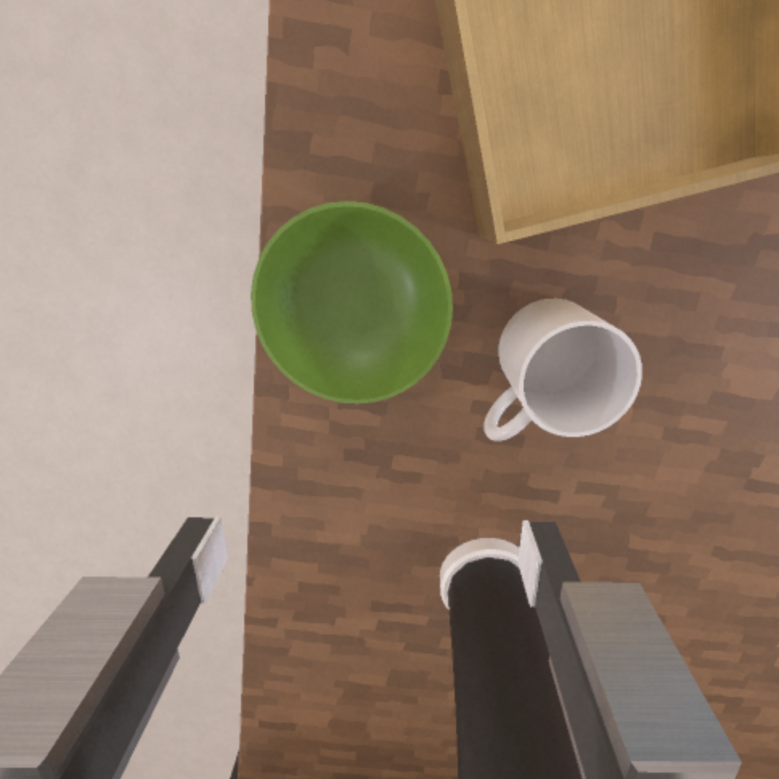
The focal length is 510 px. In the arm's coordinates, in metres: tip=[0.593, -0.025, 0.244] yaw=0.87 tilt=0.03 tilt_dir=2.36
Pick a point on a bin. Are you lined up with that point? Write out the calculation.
Bin: at (644, 87)
Where the gripper would land: (396, 330)
Error right in the picture: about 0.165 m
Error up in the picture: about 0.167 m
Picture right, in the arm's axes = (cos(yaw), sin(yaw)) = (cos(0.87), sin(0.87)) = (0.645, 0.764)
Picture up, in the arm's axes = (-sin(yaw), cos(yaw)) = (-0.764, 0.645)
Move = error right * picture right + error up * picture up = 0.165 * (0.645, 0.764) + 0.167 * (-0.764, 0.645) = (-0.021, 0.234) m
New position = tip + move = (0.593, -0.025) + (-0.021, 0.234) = (0.572, 0.209) m
Distance to move = sqrt((-0.021)^2 + 0.234^2) = 0.235 m
Lined up (within 0.02 m)? 0.235 >= 0.02, so no
